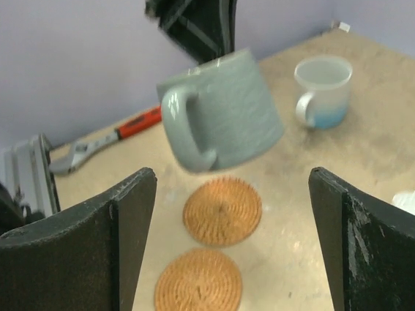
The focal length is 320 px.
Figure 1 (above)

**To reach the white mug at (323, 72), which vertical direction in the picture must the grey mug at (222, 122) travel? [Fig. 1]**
Up

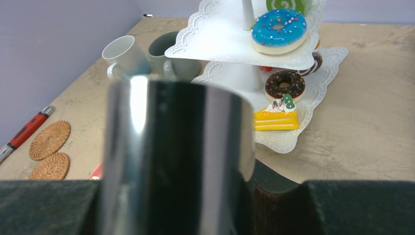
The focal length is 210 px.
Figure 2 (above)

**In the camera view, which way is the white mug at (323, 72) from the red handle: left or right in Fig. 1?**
Right

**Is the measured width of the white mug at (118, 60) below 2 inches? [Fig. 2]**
No

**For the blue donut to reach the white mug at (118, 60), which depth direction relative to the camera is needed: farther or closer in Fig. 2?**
Farther

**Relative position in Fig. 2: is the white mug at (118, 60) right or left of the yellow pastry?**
Left

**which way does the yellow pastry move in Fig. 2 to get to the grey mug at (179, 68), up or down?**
Up

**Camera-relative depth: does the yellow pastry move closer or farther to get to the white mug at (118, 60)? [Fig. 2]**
Farther

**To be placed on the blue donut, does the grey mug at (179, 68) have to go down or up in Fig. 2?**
Up

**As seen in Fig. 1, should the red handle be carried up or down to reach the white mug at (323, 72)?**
Up

